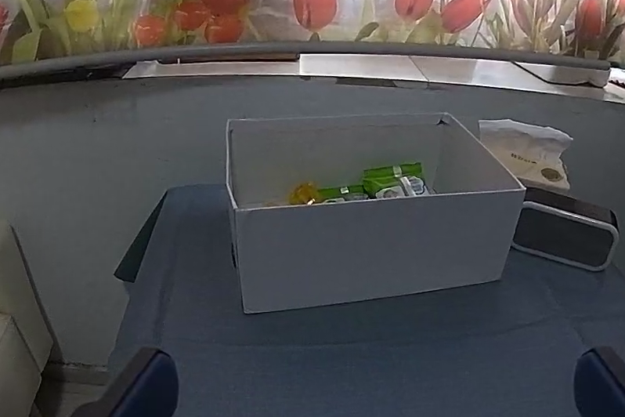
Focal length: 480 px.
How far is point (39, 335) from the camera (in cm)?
80.3
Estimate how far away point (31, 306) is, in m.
0.780
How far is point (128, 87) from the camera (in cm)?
64.3
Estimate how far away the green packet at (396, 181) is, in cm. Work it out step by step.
Physical size ≈ 7.4 cm
Edges: (363, 185), (423, 178)
Size in pixels = √((423 - 363)² + (185 - 178)²) = 60 px
Distance from the camera = focal length × physical size / size in pixels = 480 × 7.4 / 60 = 59.2 cm
